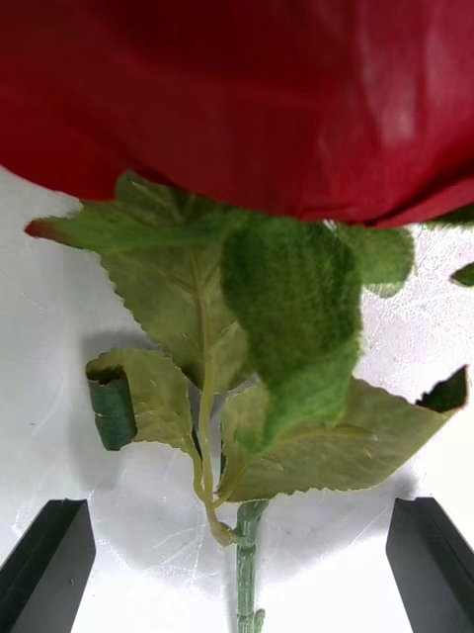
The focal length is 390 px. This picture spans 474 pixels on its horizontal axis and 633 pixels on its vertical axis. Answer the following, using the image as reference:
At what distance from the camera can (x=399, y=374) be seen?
90 mm

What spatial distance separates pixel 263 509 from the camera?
10.5 centimetres

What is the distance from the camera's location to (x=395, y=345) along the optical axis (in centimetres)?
8.8

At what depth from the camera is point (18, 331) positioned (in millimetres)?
93

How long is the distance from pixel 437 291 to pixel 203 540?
9.3 cm

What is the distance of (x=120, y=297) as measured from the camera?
85mm

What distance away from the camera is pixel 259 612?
122 millimetres

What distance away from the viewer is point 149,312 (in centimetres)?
8.5

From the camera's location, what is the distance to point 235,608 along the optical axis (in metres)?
0.123

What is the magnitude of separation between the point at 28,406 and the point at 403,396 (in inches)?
3.72

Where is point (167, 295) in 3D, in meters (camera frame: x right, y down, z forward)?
(-0.014, -0.005, 0.082)

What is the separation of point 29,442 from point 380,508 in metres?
0.097

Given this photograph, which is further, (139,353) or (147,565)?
(147,565)

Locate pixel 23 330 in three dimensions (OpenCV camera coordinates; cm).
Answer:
(-5.0, 0.3, 9.3)

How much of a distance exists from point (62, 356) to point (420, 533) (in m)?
0.092

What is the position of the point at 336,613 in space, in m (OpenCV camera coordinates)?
(0.033, 0.093, 0.120)

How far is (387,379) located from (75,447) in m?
0.082

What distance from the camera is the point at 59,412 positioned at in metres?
0.101

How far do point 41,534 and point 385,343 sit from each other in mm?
89

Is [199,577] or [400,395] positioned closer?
[400,395]

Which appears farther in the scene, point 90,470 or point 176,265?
point 90,470
